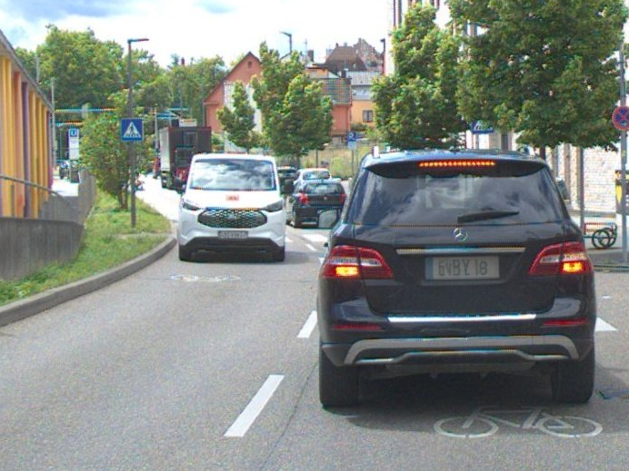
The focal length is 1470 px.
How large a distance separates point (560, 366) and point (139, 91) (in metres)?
40.9

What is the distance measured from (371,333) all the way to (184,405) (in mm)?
1709

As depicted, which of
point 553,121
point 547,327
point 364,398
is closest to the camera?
point 547,327

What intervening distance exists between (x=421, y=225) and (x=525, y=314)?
2.84 feet

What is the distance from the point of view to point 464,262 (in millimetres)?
9300

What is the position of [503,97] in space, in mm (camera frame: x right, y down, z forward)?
(3564, -2495, 27514)

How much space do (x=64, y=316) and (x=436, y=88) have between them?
87.0 ft

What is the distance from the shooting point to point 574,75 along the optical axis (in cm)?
2544

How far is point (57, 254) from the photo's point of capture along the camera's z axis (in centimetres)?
2270

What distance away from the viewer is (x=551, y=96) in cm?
2692

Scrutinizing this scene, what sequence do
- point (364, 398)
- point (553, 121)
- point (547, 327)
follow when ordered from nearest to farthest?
point (547, 327), point (364, 398), point (553, 121)

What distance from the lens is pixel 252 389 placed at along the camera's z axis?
37.0 feet

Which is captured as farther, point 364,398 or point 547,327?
point 364,398

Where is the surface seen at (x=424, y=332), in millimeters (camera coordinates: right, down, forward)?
(683, 580, 9164)

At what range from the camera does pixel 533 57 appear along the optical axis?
26482 millimetres

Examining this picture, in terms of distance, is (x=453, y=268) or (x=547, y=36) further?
(x=547, y=36)

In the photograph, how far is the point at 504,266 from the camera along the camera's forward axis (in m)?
9.34

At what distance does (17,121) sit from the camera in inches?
2561

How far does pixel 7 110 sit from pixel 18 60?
2.52m

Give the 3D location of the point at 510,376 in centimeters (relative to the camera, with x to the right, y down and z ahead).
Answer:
(131, 90, 982)

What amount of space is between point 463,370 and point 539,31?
58.1 feet

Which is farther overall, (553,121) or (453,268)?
(553,121)

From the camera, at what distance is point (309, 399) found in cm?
1068
